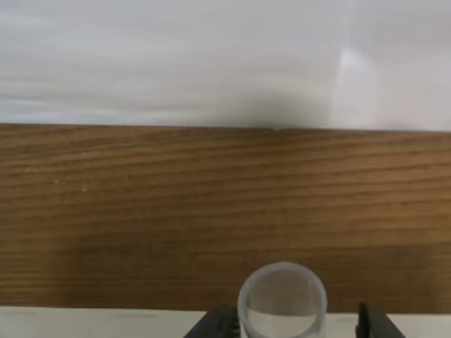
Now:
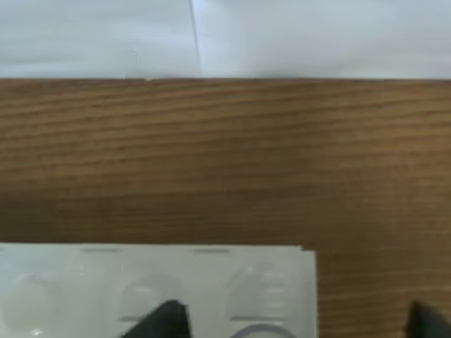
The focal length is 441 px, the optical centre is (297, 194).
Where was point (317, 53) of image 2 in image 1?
[449, 108]
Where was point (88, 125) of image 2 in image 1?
[222, 175]
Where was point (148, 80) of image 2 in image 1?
[275, 130]
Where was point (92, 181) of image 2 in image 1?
[233, 232]
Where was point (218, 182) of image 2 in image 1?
[360, 237]
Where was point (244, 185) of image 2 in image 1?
[386, 240]
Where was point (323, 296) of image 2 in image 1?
out of view
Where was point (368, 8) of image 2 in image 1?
out of view
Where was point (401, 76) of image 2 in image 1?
out of view
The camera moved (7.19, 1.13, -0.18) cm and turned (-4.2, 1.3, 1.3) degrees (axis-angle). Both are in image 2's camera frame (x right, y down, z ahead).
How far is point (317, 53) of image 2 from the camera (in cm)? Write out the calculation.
Same point in image 1: (449, 108)
Lens distortion: small
Without the rotation = (449, 108) rotated by (4.2, -1.3, -1.3) degrees = (438, 71)
Shift in x = 438 − 317 = 121 px
Pixels from centre = 438 − 297 = 141 px
Depth = (focal length × move right − pixels from centre × move ahead) ÷ shift = (441 × 7.19 − 141 × (-0.18)) ÷ 121 = (3170.79 − (-25.38)) ÷ 121 = 3196.17 ÷ 121 = 26.4 cm
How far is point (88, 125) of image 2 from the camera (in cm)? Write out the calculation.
Same point in image 1: (222, 175)
Lens distortion: small
Without the rotation = (222, 175) rotated by (4.2, -1.3, -1.3) degrees = (210, 144)
Shift in x = 210 − 88 = 122 px
Pixels from centre = 210 − 297 = -87 px
Depth = (focal length × move right − pixels from centre × move ahead) ÷ shift = (441 × 7.19 − (-87) × (-0.18)) ÷ 122 = (3170.79 − 15.66) ÷ 122 = 3155.13 ÷ 122 = 25.9 cm
